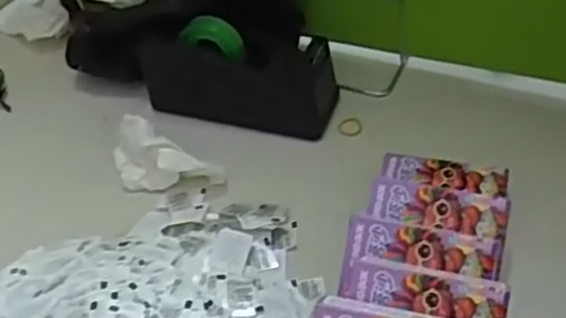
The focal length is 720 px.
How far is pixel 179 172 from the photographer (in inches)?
21.34

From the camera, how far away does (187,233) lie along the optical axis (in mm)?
506

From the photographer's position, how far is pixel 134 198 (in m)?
0.55

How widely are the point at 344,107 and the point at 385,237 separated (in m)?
0.19

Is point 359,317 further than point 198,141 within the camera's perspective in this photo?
No

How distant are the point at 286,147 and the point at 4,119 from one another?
0.800ft

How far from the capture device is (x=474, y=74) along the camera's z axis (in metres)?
0.62

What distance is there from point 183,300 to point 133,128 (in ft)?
0.56

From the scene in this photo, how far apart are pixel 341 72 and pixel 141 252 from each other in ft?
0.80

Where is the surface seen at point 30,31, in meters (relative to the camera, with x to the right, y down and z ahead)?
(-0.234, -0.119, 0.692)

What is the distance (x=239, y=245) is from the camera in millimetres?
496

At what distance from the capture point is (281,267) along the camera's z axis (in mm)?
494

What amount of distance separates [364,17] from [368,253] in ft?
0.80

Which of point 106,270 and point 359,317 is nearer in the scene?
point 359,317

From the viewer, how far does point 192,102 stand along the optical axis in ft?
1.99

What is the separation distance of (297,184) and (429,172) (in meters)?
0.10

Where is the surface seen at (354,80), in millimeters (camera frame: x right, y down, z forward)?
(62, -68, 624)

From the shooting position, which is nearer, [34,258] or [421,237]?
[421,237]

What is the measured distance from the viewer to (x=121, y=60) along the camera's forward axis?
62.0 centimetres

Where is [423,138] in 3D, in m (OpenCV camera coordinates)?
(0.110, -0.016, 0.562)

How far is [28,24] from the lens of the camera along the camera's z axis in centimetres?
70.1

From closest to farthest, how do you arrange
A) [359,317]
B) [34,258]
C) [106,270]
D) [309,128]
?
[359,317]
[106,270]
[34,258]
[309,128]

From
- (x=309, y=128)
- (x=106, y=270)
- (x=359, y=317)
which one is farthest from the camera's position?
(x=309, y=128)
